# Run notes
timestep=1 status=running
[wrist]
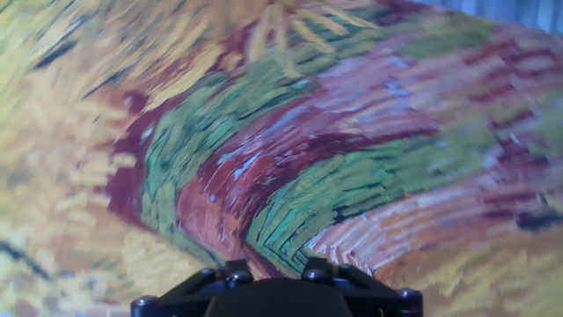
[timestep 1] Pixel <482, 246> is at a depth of 413 mm.
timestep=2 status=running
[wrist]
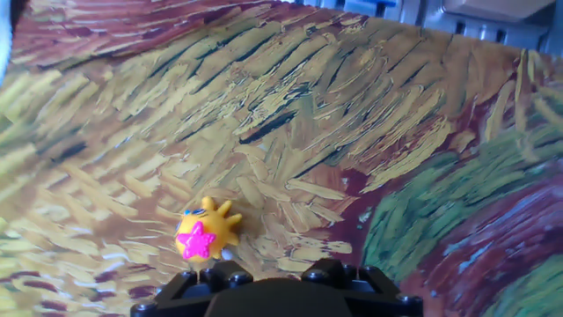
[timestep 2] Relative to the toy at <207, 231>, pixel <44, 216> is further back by 60 mm.
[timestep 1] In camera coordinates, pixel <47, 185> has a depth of 437 mm.
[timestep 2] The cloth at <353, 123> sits 389 mm from the camera.
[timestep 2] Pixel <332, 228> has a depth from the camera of 390 mm.
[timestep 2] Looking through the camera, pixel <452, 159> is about 387 mm away.
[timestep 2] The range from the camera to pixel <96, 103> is 395 mm.
